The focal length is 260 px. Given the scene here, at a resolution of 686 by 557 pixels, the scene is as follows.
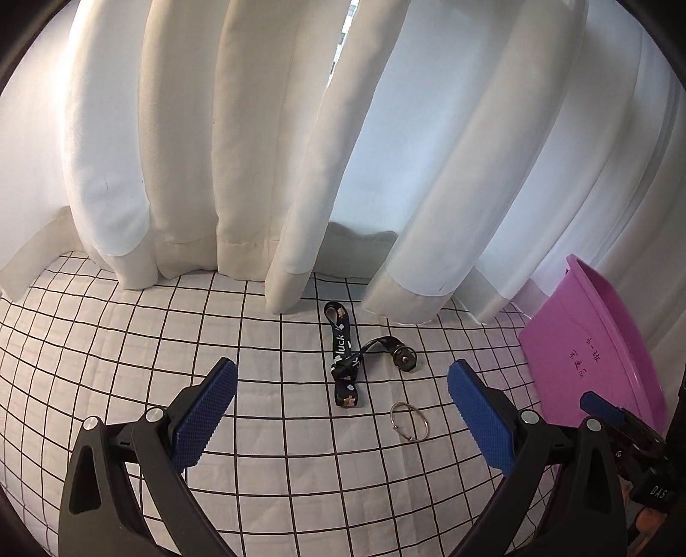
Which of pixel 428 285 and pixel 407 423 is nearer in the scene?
pixel 407 423

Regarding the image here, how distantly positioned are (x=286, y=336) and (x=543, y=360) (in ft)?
1.325

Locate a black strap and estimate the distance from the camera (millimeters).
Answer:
(341, 360), 272 millimeters

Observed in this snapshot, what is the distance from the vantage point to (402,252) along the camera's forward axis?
0.282 meters

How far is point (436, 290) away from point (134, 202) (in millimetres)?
351

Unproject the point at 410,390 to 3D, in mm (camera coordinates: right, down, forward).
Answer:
(78, 122, 286)

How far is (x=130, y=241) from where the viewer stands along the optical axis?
21.6cm

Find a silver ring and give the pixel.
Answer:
(410, 420)

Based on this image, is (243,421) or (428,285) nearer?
(243,421)

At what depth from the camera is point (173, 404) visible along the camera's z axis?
0.070m

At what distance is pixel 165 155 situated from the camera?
173mm

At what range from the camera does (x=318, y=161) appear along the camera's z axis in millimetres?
184

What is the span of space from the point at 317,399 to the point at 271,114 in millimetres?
272

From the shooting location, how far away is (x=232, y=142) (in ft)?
0.623

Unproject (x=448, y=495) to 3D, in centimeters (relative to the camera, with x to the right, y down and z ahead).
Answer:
(11.2, 22.3, 19.9)

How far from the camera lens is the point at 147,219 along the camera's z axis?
22.2 cm

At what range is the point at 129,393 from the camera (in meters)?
0.179

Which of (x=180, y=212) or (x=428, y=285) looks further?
(x=428, y=285)

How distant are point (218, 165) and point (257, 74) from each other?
0.301 ft
